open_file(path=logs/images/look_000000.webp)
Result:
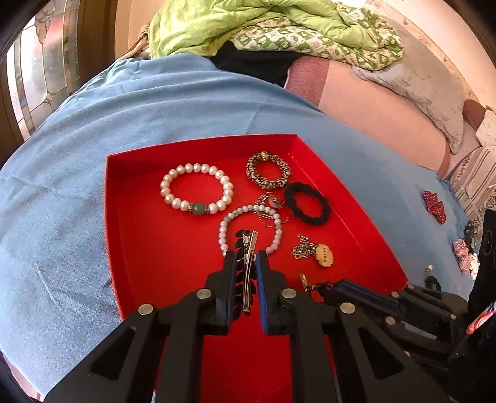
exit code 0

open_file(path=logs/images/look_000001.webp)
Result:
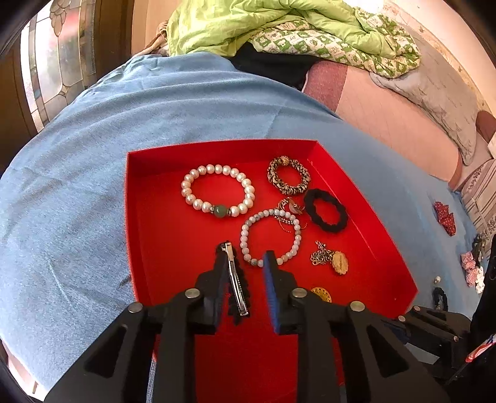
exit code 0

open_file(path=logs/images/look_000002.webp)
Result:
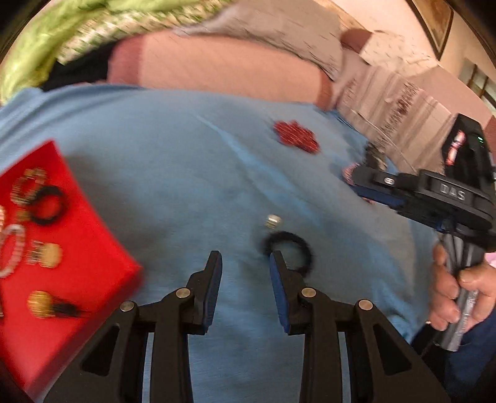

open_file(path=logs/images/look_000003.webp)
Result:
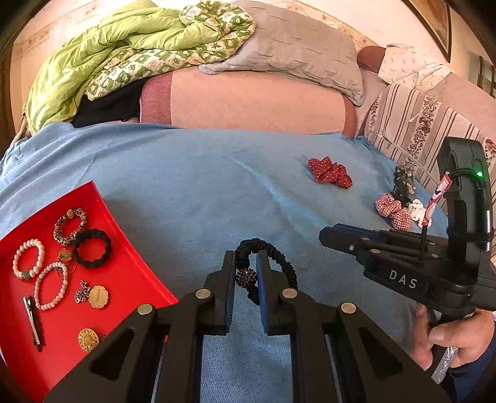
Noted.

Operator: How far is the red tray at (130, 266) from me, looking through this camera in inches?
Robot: 6.6 inches
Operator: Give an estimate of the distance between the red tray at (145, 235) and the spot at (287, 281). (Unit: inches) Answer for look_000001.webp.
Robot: 4.6 inches
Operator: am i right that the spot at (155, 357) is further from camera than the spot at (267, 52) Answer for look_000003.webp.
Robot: no
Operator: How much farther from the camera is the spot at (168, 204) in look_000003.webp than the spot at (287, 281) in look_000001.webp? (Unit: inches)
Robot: 6.4 inches
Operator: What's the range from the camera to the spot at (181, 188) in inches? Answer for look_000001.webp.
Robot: 7.0 inches
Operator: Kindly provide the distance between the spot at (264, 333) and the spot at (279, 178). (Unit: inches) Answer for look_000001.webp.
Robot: 6.1 inches
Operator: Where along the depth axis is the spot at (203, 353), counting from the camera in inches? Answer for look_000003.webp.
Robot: 4.9 inches
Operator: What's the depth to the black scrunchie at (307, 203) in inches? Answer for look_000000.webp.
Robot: 8.3 inches
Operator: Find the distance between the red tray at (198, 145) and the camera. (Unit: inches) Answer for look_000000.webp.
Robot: 7.4 inches
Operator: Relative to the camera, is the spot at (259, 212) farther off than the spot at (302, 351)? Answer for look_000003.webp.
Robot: yes
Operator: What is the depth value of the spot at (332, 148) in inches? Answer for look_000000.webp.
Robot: 12.8 inches
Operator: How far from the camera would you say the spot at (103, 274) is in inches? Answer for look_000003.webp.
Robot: 5.9 inches
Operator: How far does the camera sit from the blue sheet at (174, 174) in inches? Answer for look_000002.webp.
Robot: 8.6 inches
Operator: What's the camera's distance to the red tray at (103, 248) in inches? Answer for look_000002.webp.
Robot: 4.3 inches
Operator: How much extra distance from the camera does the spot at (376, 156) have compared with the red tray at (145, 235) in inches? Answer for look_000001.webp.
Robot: 8.7 inches
